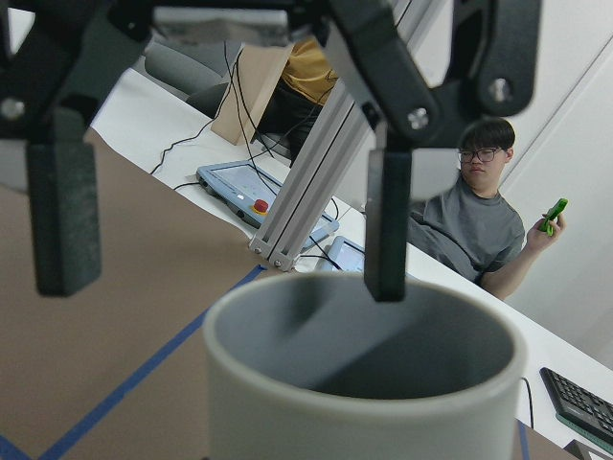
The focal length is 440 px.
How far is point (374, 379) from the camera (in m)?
0.16
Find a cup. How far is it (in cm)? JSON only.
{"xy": [324, 373], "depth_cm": 16.6}
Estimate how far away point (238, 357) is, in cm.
14.1
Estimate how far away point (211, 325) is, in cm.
12.3
